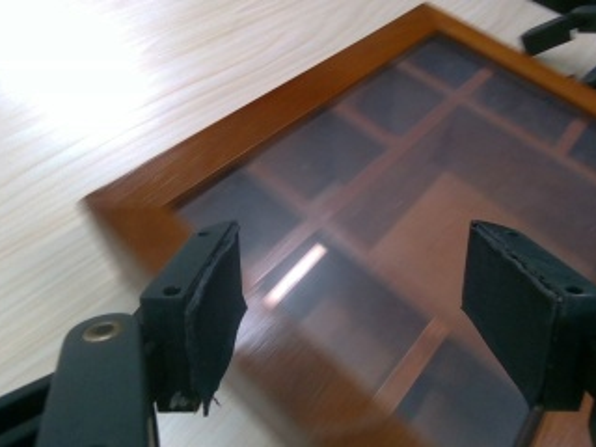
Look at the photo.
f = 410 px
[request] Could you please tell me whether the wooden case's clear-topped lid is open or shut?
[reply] The lid is shut.
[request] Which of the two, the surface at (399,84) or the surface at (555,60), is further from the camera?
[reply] the surface at (555,60)
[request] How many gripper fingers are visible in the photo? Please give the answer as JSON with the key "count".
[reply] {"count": 2}
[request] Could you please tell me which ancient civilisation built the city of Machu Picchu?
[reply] The Inca
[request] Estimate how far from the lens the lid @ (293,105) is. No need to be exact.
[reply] 0.22 m
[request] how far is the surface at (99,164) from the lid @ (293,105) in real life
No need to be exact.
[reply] 0.12 m
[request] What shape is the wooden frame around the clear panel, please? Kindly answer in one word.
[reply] Rectangular
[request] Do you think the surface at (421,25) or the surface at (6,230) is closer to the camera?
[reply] the surface at (6,230)
